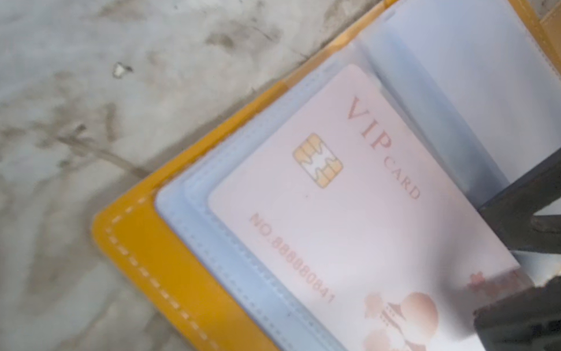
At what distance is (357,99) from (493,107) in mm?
55

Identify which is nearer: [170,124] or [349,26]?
[170,124]

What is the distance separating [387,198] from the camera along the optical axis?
100mm

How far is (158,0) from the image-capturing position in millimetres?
112

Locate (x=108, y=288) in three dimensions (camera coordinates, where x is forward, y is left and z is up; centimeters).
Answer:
(9.2, 3.6, -2.3)

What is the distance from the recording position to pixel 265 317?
0.090m

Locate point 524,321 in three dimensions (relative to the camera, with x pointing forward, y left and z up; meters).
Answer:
(0.073, -0.053, -0.029)

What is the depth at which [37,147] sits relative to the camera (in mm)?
97

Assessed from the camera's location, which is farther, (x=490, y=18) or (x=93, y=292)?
(x=490, y=18)

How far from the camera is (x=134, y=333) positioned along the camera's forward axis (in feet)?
0.295

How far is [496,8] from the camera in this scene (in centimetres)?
13.9

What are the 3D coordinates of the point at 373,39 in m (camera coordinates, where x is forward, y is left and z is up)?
(0.120, -0.029, 0.038)

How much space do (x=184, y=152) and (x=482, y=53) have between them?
10.2 centimetres

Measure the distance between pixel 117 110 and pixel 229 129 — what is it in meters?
0.025

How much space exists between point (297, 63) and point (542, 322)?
8.9cm

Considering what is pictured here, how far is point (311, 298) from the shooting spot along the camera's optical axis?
9.1cm

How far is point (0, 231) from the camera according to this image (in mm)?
91

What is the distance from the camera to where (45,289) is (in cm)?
8.9

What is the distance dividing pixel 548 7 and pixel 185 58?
149mm

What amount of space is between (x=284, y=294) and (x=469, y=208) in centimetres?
5.8

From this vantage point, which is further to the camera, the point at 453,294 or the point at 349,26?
the point at 349,26
